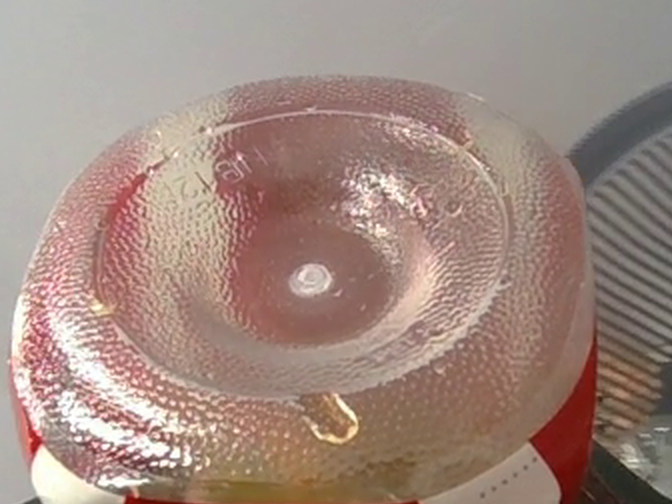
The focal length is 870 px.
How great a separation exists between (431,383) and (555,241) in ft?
0.067

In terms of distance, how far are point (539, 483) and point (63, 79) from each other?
1.712ft

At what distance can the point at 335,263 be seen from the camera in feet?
0.301

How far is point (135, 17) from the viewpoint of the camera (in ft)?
1.626

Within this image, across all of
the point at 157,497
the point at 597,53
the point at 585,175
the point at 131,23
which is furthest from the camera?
the point at 131,23

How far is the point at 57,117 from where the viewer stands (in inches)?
22.97

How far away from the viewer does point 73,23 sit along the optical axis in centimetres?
51.0

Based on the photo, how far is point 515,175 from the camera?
0.300ft

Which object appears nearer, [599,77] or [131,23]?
[599,77]

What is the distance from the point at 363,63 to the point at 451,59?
49 millimetres

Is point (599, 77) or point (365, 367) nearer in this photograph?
point (365, 367)

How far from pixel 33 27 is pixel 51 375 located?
481 millimetres

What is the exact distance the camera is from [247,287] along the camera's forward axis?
0.091 meters

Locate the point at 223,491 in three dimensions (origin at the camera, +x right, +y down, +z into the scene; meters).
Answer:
(-0.010, 0.021, 0.074)

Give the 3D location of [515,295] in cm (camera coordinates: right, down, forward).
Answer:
(1.7, 0.4, 8.2)

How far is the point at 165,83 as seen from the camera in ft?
1.744

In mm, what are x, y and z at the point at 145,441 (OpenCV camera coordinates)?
(-17, 17, 77)

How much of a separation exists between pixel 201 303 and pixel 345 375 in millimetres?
18

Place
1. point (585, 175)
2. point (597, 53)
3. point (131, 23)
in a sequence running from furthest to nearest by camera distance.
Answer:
1. point (131, 23)
2. point (597, 53)
3. point (585, 175)

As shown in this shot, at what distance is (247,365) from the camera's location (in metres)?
0.083

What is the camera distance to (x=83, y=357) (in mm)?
83
